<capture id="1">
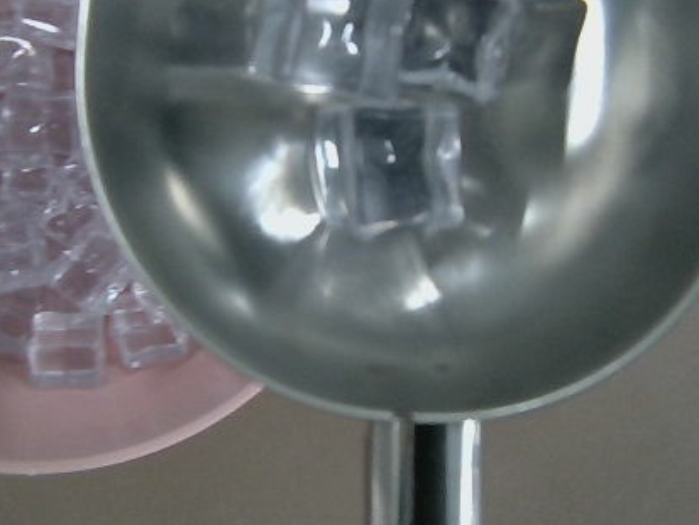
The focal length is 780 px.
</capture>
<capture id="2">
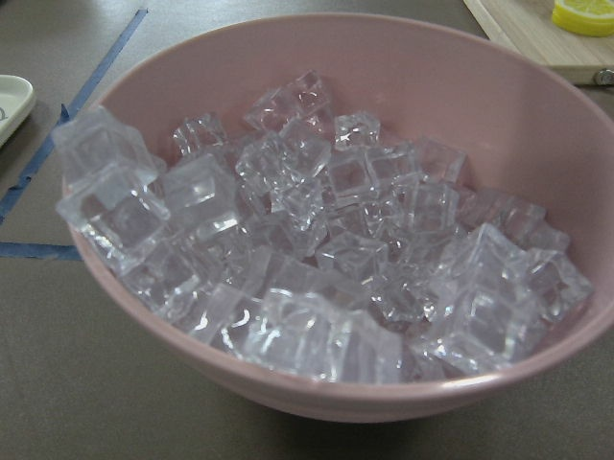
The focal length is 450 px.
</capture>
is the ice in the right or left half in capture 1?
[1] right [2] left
2
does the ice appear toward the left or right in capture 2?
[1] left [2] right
1
